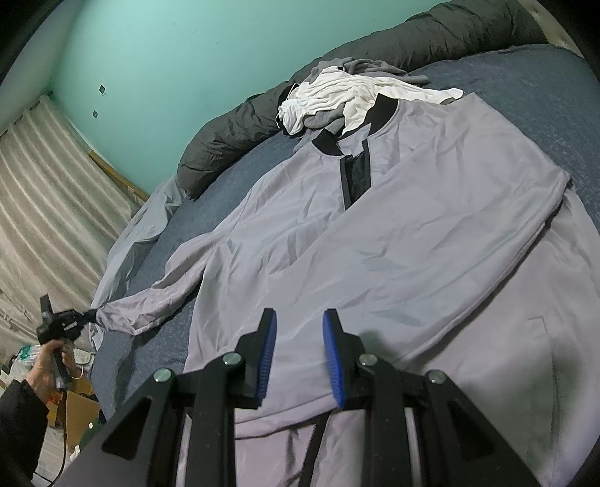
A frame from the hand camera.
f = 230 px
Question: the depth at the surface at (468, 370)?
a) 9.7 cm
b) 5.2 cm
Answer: a) 9.7 cm

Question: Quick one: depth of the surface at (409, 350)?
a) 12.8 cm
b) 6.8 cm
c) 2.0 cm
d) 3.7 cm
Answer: a) 12.8 cm

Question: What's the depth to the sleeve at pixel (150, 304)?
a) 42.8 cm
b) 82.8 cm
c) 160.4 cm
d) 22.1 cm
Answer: a) 42.8 cm

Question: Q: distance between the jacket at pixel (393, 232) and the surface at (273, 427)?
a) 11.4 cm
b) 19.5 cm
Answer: b) 19.5 cm

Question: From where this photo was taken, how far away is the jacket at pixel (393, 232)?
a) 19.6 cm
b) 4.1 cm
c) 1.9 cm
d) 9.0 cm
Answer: a) 19.6 cm

